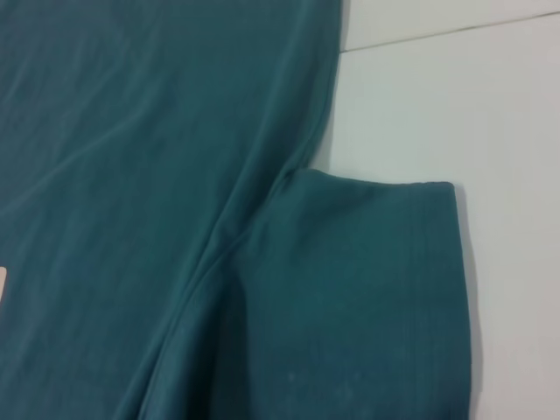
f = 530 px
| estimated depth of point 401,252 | 235 mm |
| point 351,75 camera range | 307 mm |
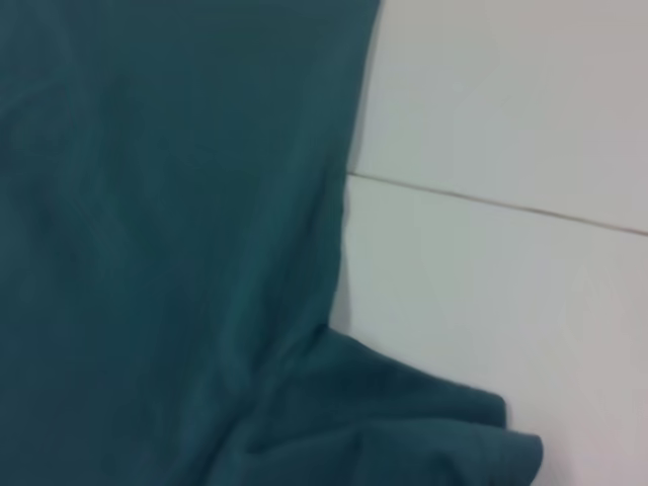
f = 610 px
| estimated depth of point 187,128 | 321 mm |
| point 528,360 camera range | 267 mm |
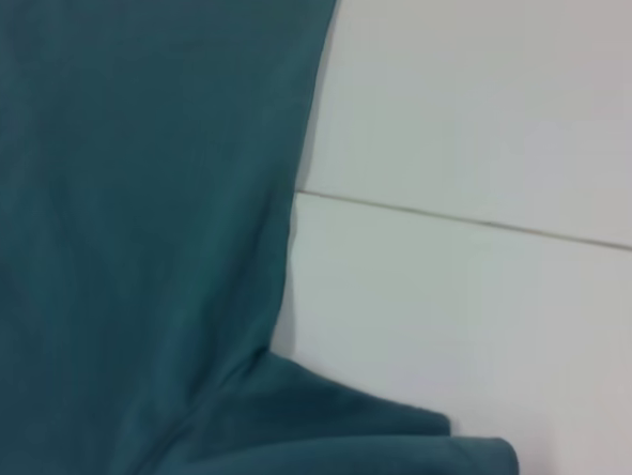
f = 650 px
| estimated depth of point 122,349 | 251 mm |
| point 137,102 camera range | 353 mm |
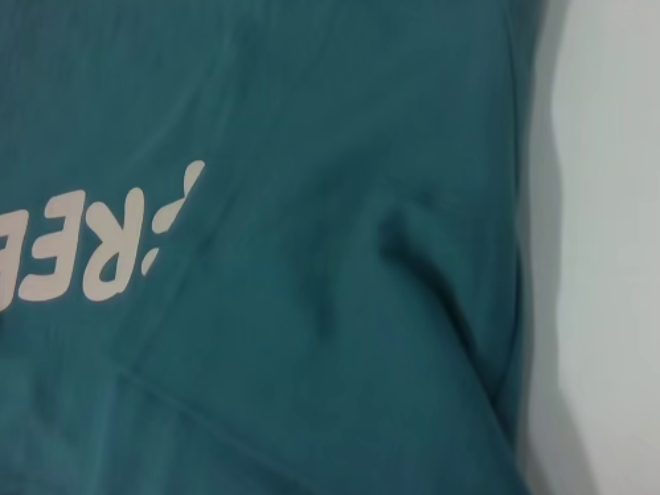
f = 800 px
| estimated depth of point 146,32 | 400 mm |
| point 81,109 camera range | 406 mm |
